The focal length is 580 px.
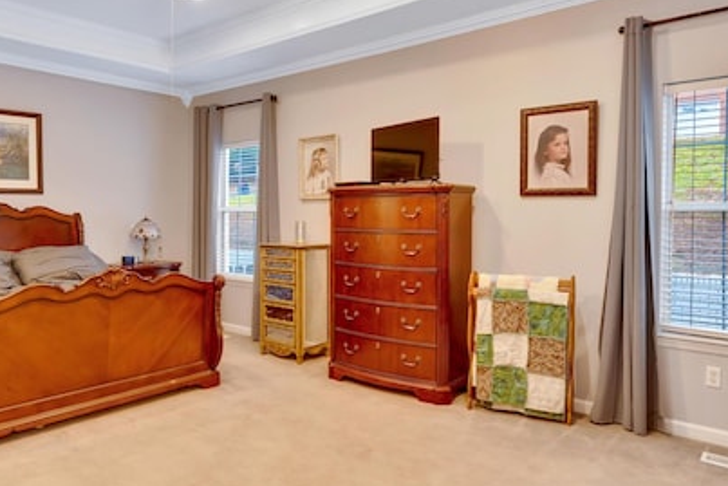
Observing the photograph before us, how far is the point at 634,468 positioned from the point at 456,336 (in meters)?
1.38

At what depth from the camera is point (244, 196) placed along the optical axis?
5949 mm

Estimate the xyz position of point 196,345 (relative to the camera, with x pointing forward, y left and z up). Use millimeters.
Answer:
(4074, 1204, -733)

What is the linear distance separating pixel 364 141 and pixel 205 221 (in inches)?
85.7

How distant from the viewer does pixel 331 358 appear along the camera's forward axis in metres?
4.46

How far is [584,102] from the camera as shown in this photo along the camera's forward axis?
3682 mm

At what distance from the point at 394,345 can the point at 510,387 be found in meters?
0.82

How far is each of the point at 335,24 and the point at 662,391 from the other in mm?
3260

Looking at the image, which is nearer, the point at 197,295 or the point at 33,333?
the point at 33,333

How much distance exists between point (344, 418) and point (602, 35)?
2.87m

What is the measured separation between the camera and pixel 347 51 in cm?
485

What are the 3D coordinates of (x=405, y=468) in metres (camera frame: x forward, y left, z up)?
(2.91, -0.20, -1.12)

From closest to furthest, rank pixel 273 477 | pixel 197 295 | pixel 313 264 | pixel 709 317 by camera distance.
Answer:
pixel 273 477 < pixel 709 317 < pixel 197 295 < pixel 313 264

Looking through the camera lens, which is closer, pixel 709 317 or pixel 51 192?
pixel 709 317

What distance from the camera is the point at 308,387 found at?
4225 mm

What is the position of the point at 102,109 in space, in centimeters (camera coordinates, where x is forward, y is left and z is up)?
(559, 261, 133)

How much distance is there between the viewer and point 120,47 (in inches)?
203

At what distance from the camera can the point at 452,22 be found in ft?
13.7

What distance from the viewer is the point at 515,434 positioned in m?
3.40

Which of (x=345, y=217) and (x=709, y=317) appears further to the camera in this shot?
(x=345, y=217)

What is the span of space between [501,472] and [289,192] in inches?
131

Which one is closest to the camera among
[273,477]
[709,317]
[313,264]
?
[273,477]

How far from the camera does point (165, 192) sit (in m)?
6.17
